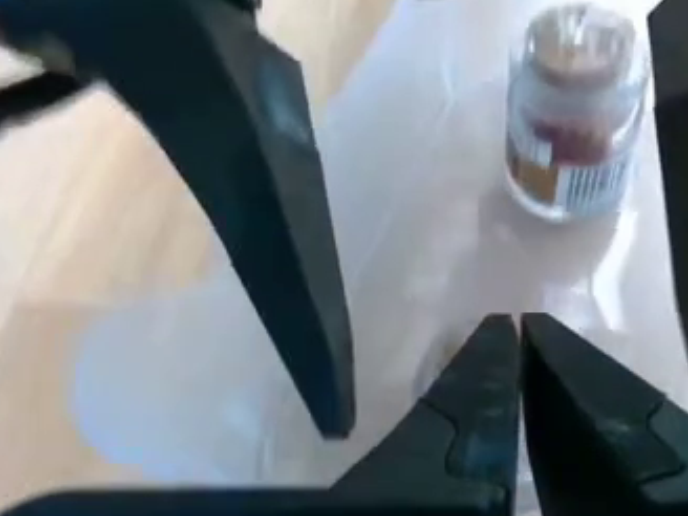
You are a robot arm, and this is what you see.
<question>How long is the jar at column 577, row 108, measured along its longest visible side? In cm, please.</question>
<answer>6.6 centimeters</answer>
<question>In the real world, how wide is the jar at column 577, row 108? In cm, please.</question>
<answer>3.8 centimeters</answer>
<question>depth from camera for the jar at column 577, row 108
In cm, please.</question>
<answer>18.4 centimeters</answer>
